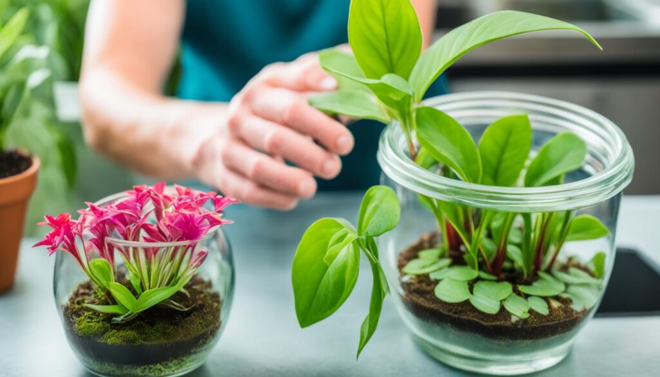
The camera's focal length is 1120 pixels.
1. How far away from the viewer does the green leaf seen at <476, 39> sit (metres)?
0.628 m.
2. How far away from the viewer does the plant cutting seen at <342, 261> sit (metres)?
0.644 m.
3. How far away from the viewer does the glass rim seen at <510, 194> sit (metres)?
0.643 m.
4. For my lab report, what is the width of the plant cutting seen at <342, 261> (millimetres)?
58 mm.
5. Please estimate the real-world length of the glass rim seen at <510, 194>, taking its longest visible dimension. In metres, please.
0.153 m.
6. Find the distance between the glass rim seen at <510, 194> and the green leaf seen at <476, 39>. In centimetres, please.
9.1 cm.
